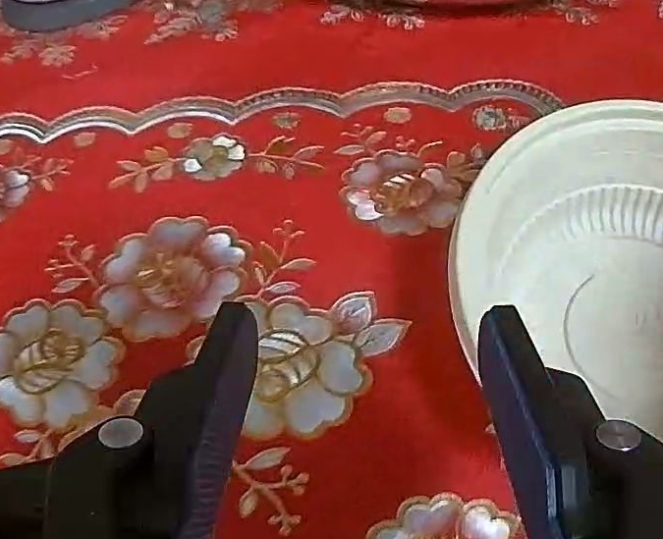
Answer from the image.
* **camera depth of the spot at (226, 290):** 22.7 cm
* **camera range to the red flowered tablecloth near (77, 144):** 27.7 cm
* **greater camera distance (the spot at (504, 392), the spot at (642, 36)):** the spot at (642, 36)
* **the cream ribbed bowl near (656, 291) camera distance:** 20.9 cm
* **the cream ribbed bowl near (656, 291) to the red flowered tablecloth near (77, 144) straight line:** 26.8 cm
